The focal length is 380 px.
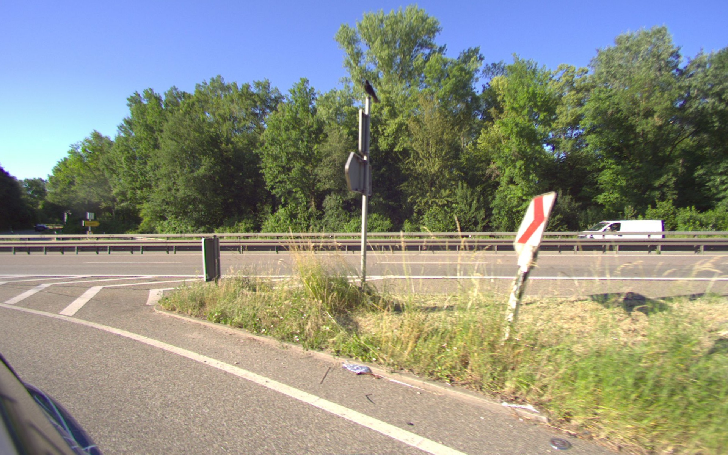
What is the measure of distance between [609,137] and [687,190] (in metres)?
10.2

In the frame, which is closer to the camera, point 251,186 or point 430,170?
point 430,170

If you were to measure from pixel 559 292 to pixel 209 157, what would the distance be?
169 feet

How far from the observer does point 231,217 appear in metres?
49.2

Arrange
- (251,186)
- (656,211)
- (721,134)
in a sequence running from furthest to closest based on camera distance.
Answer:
(251,186) → (721,134) → (656,211)

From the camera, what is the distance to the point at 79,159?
59.3 meters

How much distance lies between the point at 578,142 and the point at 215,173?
41472mm

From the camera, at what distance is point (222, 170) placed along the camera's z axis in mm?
51259

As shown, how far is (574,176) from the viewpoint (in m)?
49.3

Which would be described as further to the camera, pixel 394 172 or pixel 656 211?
pixel 394 172

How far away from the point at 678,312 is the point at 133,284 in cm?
1140

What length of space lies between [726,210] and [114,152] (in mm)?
68470

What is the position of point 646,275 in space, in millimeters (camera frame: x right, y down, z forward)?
(7777, 1294, 10212)

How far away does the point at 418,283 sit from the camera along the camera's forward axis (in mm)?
9386

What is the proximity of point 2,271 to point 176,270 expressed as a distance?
21.4 feet

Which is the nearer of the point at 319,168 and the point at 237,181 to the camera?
the point at 319,168

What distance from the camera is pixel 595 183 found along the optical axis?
143ft

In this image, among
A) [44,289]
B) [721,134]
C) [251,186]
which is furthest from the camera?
[251,186]

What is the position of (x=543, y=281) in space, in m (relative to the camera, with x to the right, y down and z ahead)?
(4.64, 1.34, 9.51)

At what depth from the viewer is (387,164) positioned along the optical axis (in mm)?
45199

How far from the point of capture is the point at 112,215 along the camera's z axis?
70.3 meters

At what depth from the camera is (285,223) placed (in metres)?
41.7

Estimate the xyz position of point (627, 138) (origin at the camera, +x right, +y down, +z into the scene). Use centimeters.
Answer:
(2745, -875, 3862)
